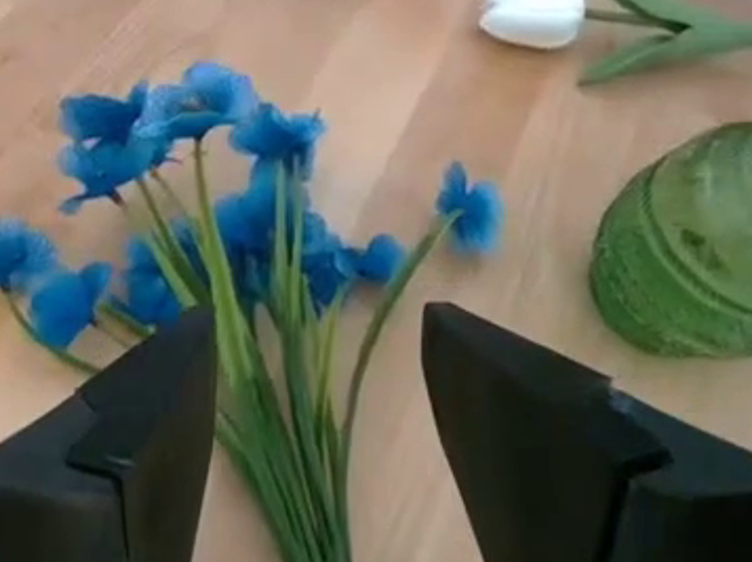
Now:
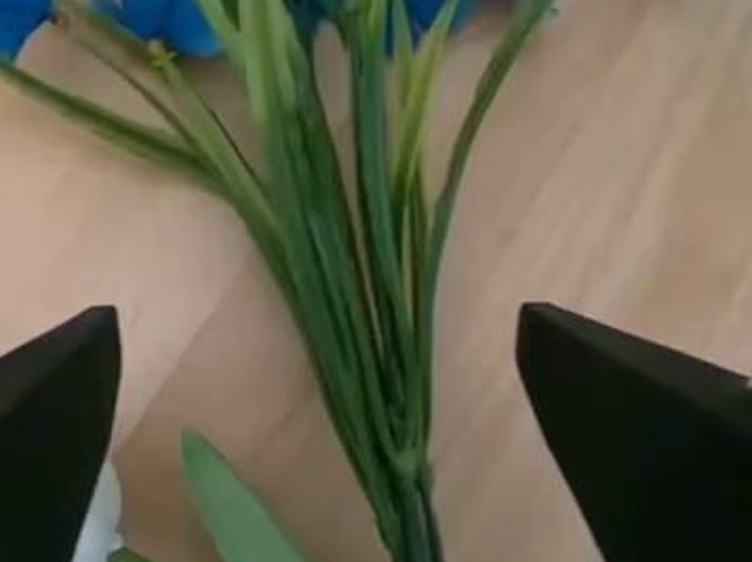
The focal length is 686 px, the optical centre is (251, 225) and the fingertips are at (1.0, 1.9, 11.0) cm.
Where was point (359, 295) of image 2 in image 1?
[300, 492]
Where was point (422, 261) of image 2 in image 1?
[337, 464]
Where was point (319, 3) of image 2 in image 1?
[255, 292]
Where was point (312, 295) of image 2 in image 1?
[272, 495]
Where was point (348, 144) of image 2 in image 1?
[284, 389]
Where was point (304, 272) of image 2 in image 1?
[269, 486]
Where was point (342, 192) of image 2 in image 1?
[283, 424]
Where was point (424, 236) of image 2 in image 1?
[336, 446]
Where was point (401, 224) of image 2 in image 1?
[321, 440]
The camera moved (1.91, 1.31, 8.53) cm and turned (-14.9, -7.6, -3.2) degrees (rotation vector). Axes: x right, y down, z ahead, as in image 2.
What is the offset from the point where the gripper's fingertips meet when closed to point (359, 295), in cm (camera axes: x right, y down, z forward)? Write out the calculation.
Match in image 1: (300, 492)
Lens distortion: small
Corrected for the turn = (300, 492) rotated by (14.9, 7.6, 3.2) degrees = (378, 309)
Shift in x = 378 - 359 = 19 px
Pixels from centre = 378 - 251 = 127 px
Depth = (focal length * move right - pixels from centre * move ahead) / shift = (686 * 1.91 - 127 * 8.53) / 19 = (1310.26 - 1083.31) / 19 = 226.95 / 19 = 11.9 cm
Right of the camera = (x - centre x) * depth / focal length = (359 - 251) * 11.9 / 686 = 1.9 cm
Down from the camera = (y - centre y) * depth / focal length = (295 - 225) * 11.9 / 686 = 1.2 cm
Offset = (right, down, depth) - fingertips = (1.9, 1.2, 11.9) - (1.0, 1.9, 11.0) = (0.9, -0.7, 0.9) cm
Between the fingers? maybe
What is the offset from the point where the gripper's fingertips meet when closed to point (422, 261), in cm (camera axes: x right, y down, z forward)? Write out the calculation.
Match in image 1: (337, 464)
Lens distortion: small
Corrected for the turn = (337, 464) rotated by (14.9, 7.6, 3.2) degrees = (416, 287)
Shift in y = 287 - 261 = 26 px
Pixels from centre = 287 - 225 = 62 px
Depth = (focal length * move down - pixels from centre * move ahead) / shift = (686 * 1.31 - 62 * 8.53) / 26 = (898.66 - 528.86) / 26 = 369.8 / 26 = 14.2 cm
Right of the camera = (x - centre x) * depth / focal length = (422 - 251) * 14.2 / 686 = 3.5 cm
Down from the camera = (y - centre y) * depth / focal length = (261 - 225) * 14.2 / 686 = 0.7 cm
Offset = (right, down, depth) - fingertips = (3.5, 0.7, 14.2) - (1.0, 1.9, 11.0) = (2.5, -1.2, 3.2) cm
Between the fingers? no
